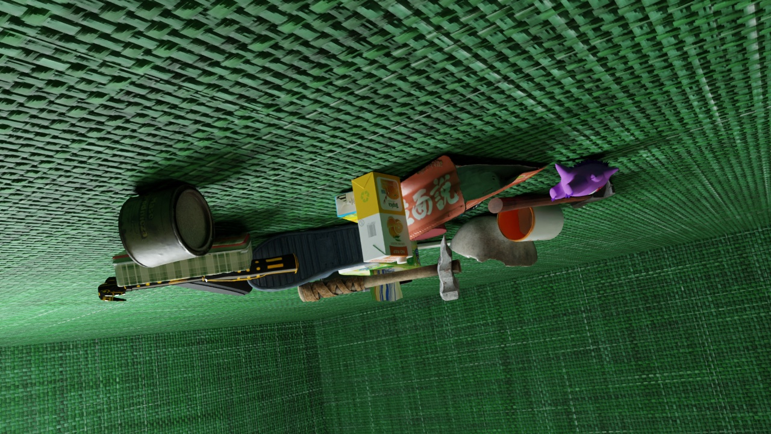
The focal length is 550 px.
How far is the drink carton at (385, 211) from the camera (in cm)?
75.9
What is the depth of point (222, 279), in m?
0.904
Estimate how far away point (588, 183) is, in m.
0.820
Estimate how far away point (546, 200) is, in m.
0.959
